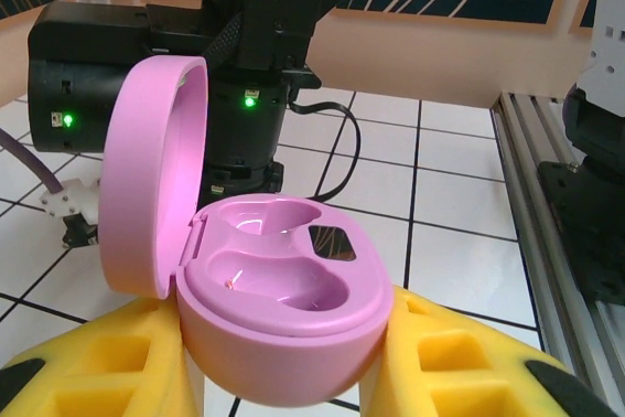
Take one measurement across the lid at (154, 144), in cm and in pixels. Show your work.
Physical size: about 3.9 cm
Endpoints: (136, 294), (166, 56)
Apparent size = sqrt((166 - 136)^2 + (294 - 56)^2) = 240 px
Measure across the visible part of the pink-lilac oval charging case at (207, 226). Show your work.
Physical size: about 5.6 cm
Endpoints: (110, 123), (353, 383)
Apparent size = sqrt((353 - 110)^2 + (383 - 123)^2) = 356 px
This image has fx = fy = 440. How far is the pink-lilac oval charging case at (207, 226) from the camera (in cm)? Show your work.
Distance = focal length * physical size / apparent size = 440 * 5.6 / 356 = 6.9 cm
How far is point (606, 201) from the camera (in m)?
0.39
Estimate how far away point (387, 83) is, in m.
0.74
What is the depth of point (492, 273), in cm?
37.7
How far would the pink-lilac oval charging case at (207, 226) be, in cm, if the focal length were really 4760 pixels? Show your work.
Distance = focal length * physical size / apparent size = 4760 * 5.6 / 356 = 74.9 cm
